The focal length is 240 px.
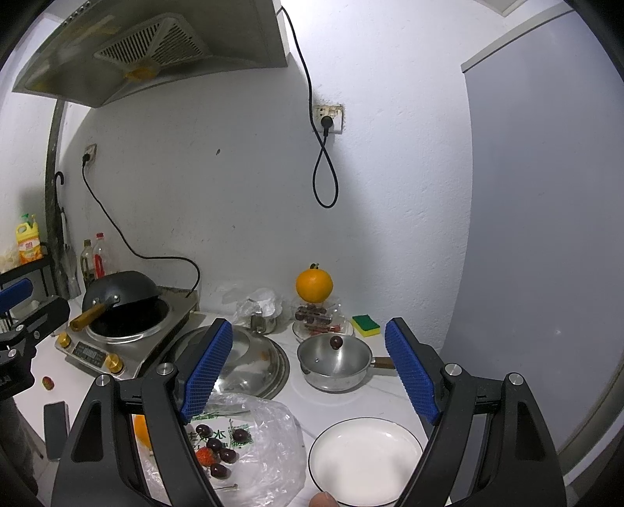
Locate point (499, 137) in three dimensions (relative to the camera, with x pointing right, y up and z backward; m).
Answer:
(0.398, 0.245, -0.337)

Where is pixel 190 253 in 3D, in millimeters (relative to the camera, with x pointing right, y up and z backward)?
(-398, 6, -735)

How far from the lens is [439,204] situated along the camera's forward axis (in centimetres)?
68.5

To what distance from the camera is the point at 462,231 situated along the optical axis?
70.2 centimetres

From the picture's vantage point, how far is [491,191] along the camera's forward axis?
398 millimetres

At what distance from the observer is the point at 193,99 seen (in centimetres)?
61.3

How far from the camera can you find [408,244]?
717 millimetres

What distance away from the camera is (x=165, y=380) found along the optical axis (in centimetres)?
6.3

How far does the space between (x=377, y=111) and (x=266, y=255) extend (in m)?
0.571

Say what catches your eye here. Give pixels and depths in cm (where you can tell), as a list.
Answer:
- wok [121, 293]: 51.8 cm
- green sponge [366, 326]: 69.6 cm
- plastic bag [265, 449]: 28.8 cm
- empty white plate [367, 460]
- strawberry [206, 455]
- small lidded pot [335, 363]: 51.2 cm

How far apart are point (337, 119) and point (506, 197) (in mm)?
506

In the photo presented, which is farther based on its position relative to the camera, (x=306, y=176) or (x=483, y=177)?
(x=306, y=176)

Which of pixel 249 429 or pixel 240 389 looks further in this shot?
pixel 240 389

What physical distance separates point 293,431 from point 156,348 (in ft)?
1.165

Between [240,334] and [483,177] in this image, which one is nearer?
[483,177]

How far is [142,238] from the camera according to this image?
72.4cm

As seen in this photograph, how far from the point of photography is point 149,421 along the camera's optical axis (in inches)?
1.75

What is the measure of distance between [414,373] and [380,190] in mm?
671
